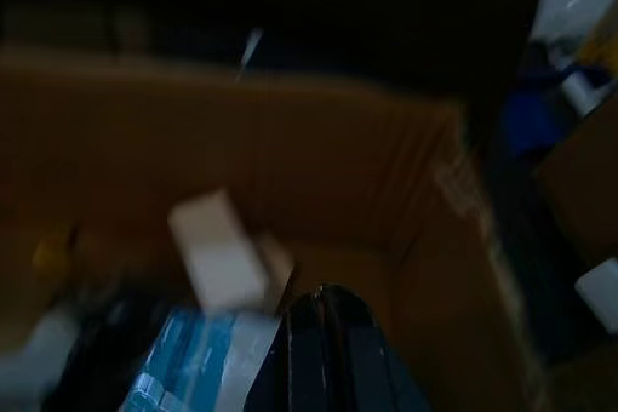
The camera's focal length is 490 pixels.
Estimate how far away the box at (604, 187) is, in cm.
89.8
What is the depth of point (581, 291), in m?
0.874
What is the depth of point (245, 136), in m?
0.328
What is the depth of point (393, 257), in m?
0.397
